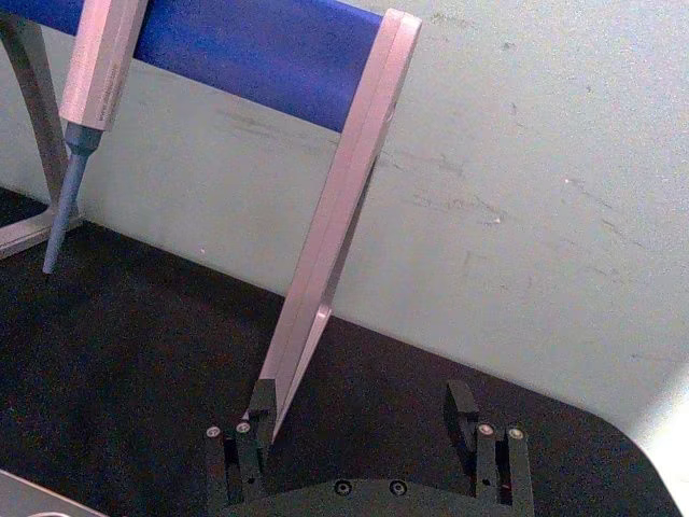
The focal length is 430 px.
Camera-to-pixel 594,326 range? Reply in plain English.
Estimated at 40.2 centimeters.

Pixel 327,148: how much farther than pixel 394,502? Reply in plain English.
Estimated 28.4 centimeters.

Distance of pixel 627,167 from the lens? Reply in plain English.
Close to 34.3 centimeters.

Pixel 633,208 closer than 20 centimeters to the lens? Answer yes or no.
No

